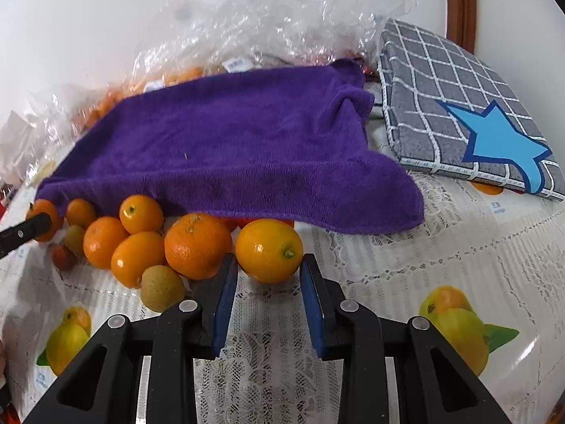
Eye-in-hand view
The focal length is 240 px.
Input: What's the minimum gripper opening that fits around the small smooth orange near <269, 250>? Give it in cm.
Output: 3.4
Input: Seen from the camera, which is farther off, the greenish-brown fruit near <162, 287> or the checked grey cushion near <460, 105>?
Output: checked grey cushion
